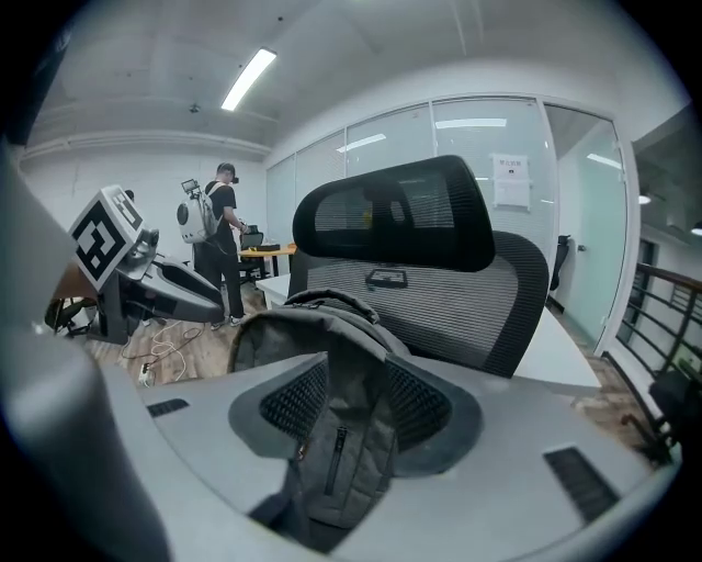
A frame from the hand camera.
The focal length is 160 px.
Now determine: the surface at <296, 132> or the surface at <382, 184>, which is farther from the camera?
That would be the surface at <296, 132>.
Can you tell how far the surface at <237, 173> is from the camera? Report lengths in centimeters.
Roughly 260.2 centimeters from the viewpoint.
From the camera's point of view, is the surface at <459, 166> more than 7 centimeters away? True or false?
True.
Is the surface at <354, 281> further back in the scene than the surface at <467, 238>? True or false?
True.
Please verify whether the lens is less than 80 centimeters from the surface at <387, 161>. True or false?
False.
